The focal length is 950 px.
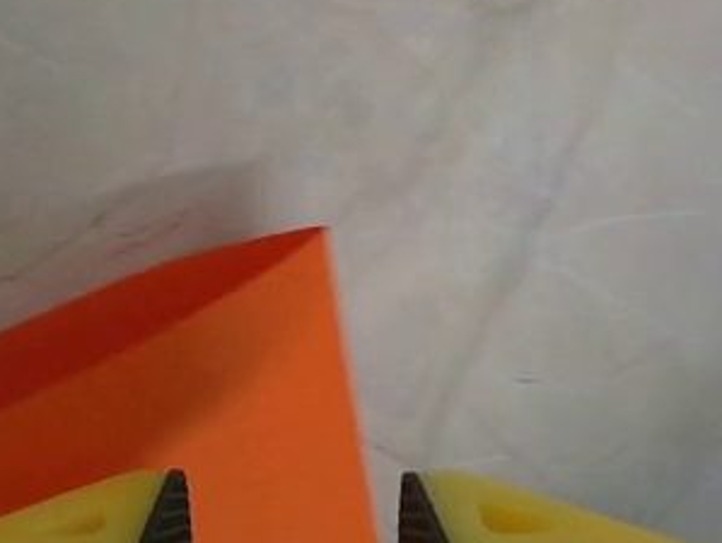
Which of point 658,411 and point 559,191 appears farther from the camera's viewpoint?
point 658,411

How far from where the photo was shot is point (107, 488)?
0.084 m

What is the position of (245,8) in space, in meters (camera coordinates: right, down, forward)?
(-0.014, -0.032, 0.111)

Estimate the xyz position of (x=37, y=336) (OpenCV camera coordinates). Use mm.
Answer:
(-35, 7, 103)

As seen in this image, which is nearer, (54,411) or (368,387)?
(54,411)

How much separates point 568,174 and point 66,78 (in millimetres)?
92

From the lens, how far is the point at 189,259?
0.375ft

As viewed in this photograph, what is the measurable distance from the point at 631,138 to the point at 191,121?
9.3cm

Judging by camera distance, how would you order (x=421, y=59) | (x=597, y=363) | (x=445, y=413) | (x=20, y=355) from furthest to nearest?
(x=597, y=363), (x=445, y=413), (x=421, y=59), (x=20, y=355)

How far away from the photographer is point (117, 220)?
0.106m

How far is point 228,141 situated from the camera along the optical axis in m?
0.114

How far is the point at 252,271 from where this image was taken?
0.391ft

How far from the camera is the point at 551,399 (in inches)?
6.85

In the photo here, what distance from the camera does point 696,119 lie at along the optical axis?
0.186 meters

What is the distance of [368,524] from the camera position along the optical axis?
145 mm

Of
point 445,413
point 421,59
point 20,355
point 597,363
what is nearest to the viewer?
point 20,355

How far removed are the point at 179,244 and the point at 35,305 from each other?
0.019 metres

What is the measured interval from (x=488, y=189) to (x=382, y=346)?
1.18 inches

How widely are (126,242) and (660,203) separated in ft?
0.371

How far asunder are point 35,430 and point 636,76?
0.388 ft

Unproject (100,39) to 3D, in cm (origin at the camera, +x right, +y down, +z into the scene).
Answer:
(-2.8, -2.5, 9.9)

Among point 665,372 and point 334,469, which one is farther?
point 665,372

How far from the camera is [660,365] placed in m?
0.197
